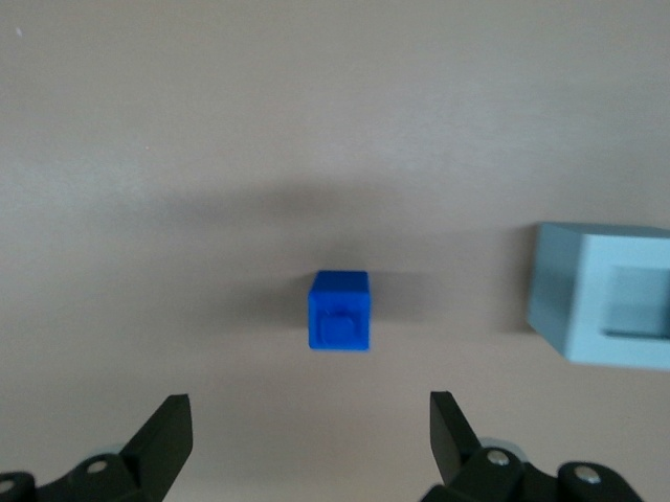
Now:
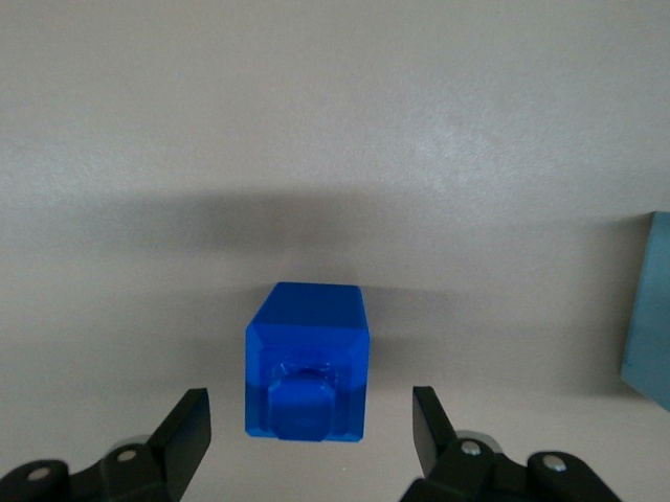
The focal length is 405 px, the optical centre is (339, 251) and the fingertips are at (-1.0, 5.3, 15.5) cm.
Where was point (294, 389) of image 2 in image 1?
[334, 321]
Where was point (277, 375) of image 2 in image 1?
[324, 315]
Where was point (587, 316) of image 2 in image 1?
[502, 285]
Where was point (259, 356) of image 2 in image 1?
[315, 307]
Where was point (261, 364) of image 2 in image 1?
[316, 311]
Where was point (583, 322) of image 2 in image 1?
[500, 288]
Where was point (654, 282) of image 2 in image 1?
[544, 266]
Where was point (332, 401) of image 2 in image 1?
[353, 327]
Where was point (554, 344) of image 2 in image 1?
[483, 302]
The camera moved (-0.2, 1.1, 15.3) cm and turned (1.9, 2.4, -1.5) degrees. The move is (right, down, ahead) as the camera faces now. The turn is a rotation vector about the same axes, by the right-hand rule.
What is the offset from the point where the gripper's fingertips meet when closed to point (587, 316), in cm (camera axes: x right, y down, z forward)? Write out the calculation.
Same point in image 1: (502, 285)
Lens distortion: small
With the camera's turn undone = (502, 285) rotated by (-1.9, -2.4, 1.5) degrees = (482, 302)
Disparity in x = 482 − 587 = -105 px
Pixels from centre = 482 − 339 = 143 px
Depth = (focal length × move right − pixels from centre × move ahead) / disparity = (405 × (-0.2) − 143 × 15.3) / (-105) = (-81 − 2187.9) / (-105) = -2268.9 / (-105) = 21.6 cm
Right of the camera ≈ 13.4 cm
Down from the camera ≈ 3.5 cm
From the fingertips = (right, down, depth) − fingertips = (13.4, 3.5, 21.6) − (-1.0, 5.3, 15.5) = (14.4, -1.8, 6.1) cm
Between the fingers? no
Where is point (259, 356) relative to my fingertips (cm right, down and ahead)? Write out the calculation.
Same point in image 1: (315, 307)
Lens distortion: small
With the camera's turn undone = (315, 307) rotated by (-1.9, -2.4, 1.5) degrees = (296, 320)
Disparity in x = 296 − 259 = 37 px
Pixels from centre = 296 − 339 = -43 px
Depth = (focal length × move right − pixels from centre × move ahead) / disparity = (405 × (-0.2) − (-43) × 15.3) / 37 = (-81 − (-657.9)) / 37 = 576.9 / 37 = 15.6 cm
Right of the camera = (x − centre x) × depth / focal length = (259 − 339) × 15.6 / 405 = -3.1 cm
Down from the camera = (y − centre y) × depth / focal length = (356 − 251) × 15.6 / 405 = 4.0 cm
From the fingertips = (right, down, depth) − fingertips = (-3.1, 4.0, 15.6) − (-1.0, 5.3, 15.5) = (-2.1, -1.3, 0.1) cm
Between the fingers? maybe
